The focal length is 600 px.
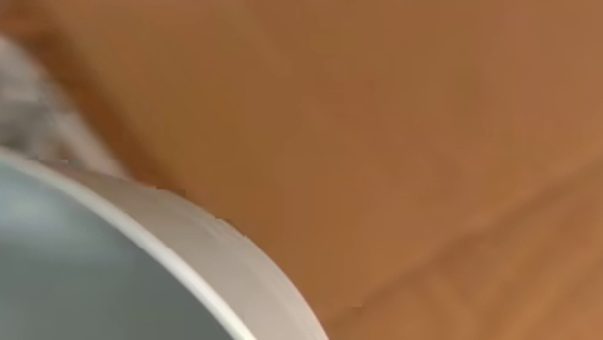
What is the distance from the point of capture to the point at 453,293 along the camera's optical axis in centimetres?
43.0

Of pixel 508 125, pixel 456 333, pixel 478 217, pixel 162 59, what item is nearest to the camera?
pixel 508 125

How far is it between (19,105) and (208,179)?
0.526 ft

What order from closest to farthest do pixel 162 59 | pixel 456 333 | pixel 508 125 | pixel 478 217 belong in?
pixel 508 125 < pixel 478 217 < pixel 456 333 < pixel 162 59

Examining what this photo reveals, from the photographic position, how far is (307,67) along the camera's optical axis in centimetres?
43.3

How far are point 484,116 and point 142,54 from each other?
281 millimetres

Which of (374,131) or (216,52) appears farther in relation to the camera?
(216,52)

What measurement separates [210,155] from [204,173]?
1.9cm

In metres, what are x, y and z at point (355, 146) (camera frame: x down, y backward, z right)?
(-0.017, -0.434, 0.040)

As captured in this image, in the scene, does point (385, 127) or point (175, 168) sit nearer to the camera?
point (385, 127)

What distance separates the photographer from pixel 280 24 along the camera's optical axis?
17.06 inches

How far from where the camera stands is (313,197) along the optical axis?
1.535ft

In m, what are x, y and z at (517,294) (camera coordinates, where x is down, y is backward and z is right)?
(0.088, -0.403, 0.153)

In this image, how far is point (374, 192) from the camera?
0.438m

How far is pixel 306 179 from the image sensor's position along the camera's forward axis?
46.5cm

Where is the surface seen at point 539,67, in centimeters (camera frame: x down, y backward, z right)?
(-6.2, -35.2, 14.3)

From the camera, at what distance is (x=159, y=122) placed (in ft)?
1.704

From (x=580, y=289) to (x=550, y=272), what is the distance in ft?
0.072

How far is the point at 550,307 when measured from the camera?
39.4 centimetres

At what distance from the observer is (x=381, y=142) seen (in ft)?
1.386

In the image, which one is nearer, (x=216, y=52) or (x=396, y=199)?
(x=396, y=199)

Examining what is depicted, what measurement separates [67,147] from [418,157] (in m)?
0.227

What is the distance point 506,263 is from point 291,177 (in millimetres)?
176
